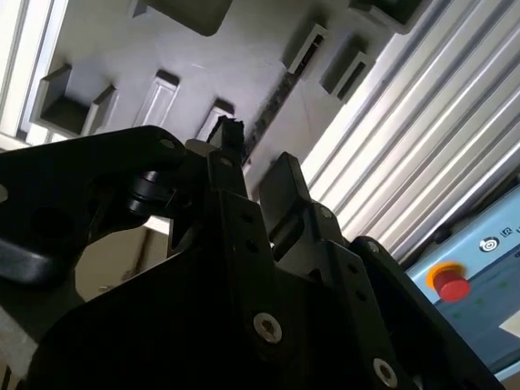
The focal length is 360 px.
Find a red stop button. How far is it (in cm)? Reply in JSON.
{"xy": [452, 287], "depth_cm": 32.3}
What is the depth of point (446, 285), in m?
0.32
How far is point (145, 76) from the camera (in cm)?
26.2
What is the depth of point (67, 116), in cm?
25.5
